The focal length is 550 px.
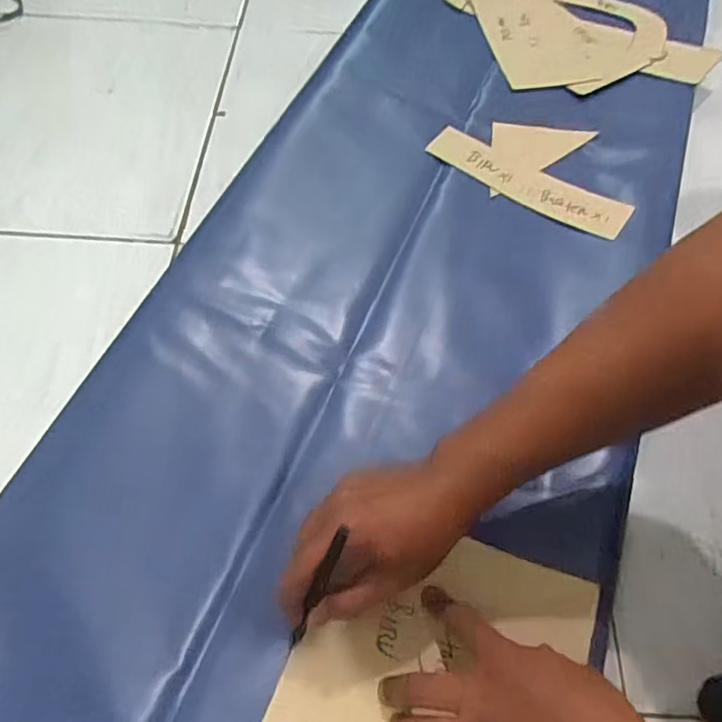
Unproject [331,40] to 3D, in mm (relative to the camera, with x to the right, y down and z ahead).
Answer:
(-41, -451, 779)

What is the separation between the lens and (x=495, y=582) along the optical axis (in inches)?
16.41

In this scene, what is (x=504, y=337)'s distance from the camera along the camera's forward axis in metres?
0.539

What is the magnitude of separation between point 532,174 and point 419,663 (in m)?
0.512

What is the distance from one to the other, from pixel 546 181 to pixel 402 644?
50.0 centimetres

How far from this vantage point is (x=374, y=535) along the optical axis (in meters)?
0.340

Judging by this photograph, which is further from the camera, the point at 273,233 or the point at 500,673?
the point at 273,233

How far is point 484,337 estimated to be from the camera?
53.9cm

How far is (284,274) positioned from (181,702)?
0.359 m

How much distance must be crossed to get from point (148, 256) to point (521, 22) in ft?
2.009

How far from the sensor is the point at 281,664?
0.390 meters

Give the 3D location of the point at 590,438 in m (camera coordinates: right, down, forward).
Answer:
(0.140, 0.047, 0.338)

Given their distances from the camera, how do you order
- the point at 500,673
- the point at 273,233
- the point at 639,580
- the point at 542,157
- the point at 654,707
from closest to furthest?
the point at 500,673
the point at 654,707
the point at 639,580
the point at 273,233
the point at 542,157

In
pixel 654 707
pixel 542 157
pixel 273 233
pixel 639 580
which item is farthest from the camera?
pixel 542 157

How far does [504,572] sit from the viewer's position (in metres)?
0.421

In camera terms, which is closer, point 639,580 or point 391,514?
point 391,514

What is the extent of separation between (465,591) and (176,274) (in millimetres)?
372

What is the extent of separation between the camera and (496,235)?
58.9 cm

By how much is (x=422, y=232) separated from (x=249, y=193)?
0.603 feet

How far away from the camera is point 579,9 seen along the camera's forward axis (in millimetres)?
797

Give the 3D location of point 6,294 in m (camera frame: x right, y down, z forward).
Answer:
(-0.366, -0.069, 0.572)

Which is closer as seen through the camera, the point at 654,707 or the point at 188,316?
the point at 654,707

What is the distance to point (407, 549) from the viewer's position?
0.345m
